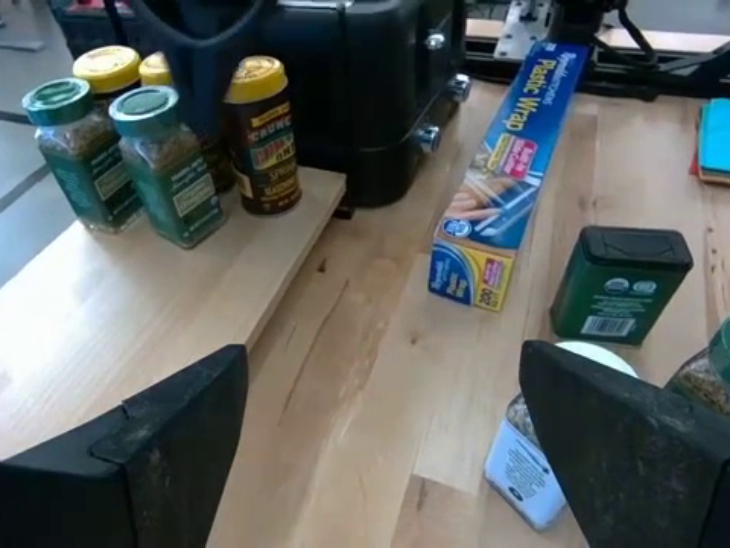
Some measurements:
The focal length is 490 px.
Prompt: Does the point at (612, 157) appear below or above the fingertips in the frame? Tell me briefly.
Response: The point at (612, 157) appears above the fingertips in the frame.

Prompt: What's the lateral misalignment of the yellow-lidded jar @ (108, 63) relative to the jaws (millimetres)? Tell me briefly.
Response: That's 175 millimetres left.

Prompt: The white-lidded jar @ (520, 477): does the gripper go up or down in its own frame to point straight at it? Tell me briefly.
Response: The gripper should go down.

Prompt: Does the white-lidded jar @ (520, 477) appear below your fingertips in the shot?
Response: Yes.

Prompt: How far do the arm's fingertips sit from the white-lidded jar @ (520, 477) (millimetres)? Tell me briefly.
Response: 185 millimetres, roughly.

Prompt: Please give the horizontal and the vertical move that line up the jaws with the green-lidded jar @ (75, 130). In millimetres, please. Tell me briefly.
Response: Shift 188 millimetres left and 36 millimetres up.

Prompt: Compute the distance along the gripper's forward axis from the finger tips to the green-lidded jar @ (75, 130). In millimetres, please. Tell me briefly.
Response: The green-lidded jar @ (75, 130) is 252 millimetres ahead.

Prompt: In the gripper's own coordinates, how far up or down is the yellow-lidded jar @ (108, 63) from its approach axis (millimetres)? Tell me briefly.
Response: Shift 81 millimetres up to line up.

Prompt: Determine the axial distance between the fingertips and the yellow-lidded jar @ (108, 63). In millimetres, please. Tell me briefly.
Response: Approximately 291 millimetres.

